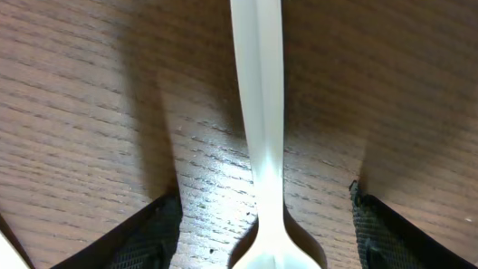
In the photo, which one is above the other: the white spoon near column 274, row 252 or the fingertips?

the fingertips

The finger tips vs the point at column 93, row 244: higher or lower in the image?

higher

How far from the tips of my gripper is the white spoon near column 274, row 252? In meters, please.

0.018 m

